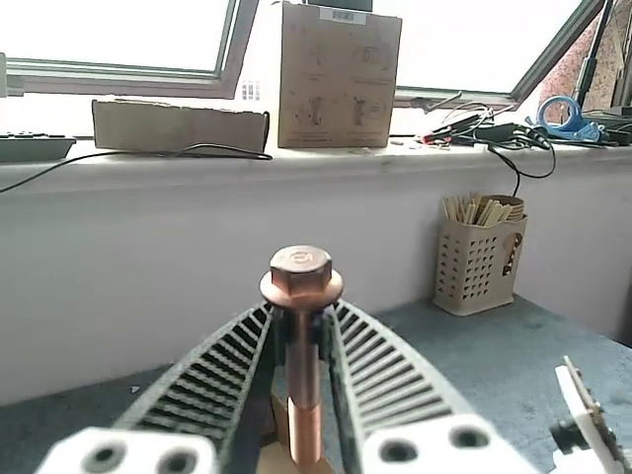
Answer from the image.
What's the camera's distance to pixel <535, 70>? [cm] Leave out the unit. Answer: 132.9
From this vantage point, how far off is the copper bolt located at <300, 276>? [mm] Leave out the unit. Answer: 120
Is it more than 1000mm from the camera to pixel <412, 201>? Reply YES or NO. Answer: NO
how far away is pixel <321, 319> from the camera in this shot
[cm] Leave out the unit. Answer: 12.4
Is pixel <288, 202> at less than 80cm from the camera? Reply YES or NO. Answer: YES
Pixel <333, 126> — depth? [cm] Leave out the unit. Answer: 64.5
